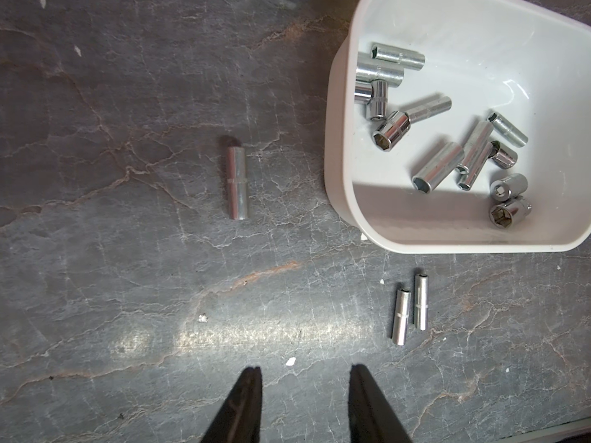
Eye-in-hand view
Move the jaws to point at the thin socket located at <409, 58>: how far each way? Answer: right: 9 cm, up: 9 cm
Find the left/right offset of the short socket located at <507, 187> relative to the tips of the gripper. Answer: right: 20 cm
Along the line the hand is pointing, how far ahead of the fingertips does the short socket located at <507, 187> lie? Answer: 19 cm
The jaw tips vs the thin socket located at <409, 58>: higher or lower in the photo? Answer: lower
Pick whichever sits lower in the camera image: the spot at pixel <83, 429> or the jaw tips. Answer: the spot at pixel <83, 429>
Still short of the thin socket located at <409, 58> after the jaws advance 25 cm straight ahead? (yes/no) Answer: no
